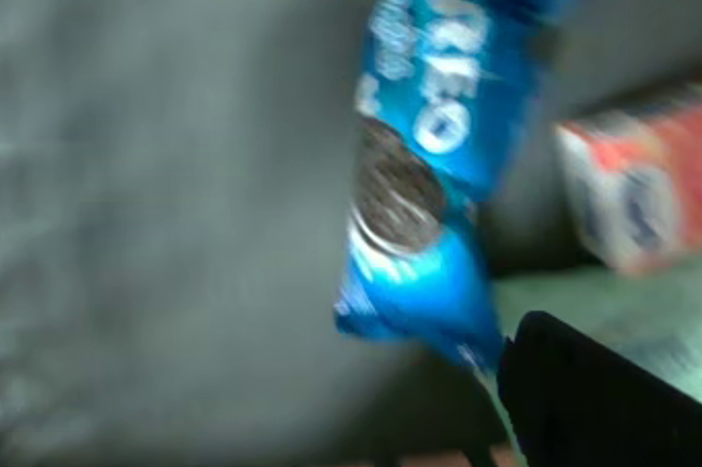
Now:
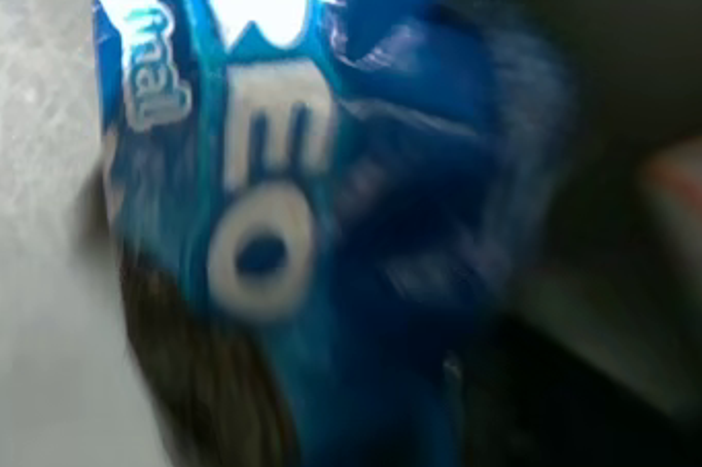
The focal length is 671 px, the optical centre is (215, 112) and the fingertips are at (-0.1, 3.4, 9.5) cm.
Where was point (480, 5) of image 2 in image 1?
[530, 48]
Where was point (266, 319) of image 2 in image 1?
[440, 153]
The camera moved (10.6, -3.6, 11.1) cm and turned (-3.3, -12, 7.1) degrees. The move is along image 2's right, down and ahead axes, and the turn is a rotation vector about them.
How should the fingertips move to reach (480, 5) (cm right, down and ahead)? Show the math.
Match in image 1: (530, 48)
Lens distortion: small
With the camera's turn undone = (530, 48) rotated by (3.3, 12, -7.1) degrees = (712, -56)
Parallax in x = 712 − 480 = 232 px
Pixels from centre = 712 − 215 = 497 px
Depth = (focal length × move right − pixels from centre × move ahead) / parallax = (671 × 10.6 − 497 × 11.1) / 232 = (7112.6 − 5516.7) / 232 = 1595.9 / 232 = 6.9 cm
Right of the camera = (x − centre x) × depth / focal length = (480 − 215) × 6.9 / 671 = 2.7 cm
Down from the camera = (y − centre y) × depth / focal length = (5 − 112) × 6.9 / 671 = -1.1 cm
From the fingertips = (right, down, depth) − fingertips = (2.7, -1.1, 6.9) − (-0.1, 3.4, 9.5) = (2.8, -4.5, -2.6) cm
If I closed now, would that point be between the fingertips? no
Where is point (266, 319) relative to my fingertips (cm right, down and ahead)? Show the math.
Match in image 1: (440, 153)
Lens distortion: small
With the camera's turn undone = (440, 153) rotated by (3.3, 12, -7.1) degrees = (612, 76)
Parallax in x = 612 − 266 = 346 px
Pixels from centre = 612 − 215 = 397 px
Depth = (focal length × move right − pixels from centre × move ahead) / parallax = (671 × 10.6 − 397 × 11.1) / 346 = (7112.6 − 4406.7) / 346 = 2705.9 / 346 = 7.8 cm
Right of the camera = (x − centre x) × depth / focal length = (266 − 215) × 7.8 / 671 = 0.6 cm
Down from the camera = (y − centre y) × depth / focal length = (319 − 112) × 7.8 / 671 = 2.4 cm
From the fingertips = (right, down, depth) − fingertips = (0.6, 2.4, 7.8) − (-0.1, 3.4, 9.5) = (0.7, -1.0, -1.7) cm
If I closed now, would that point be between the fingertips? maybe
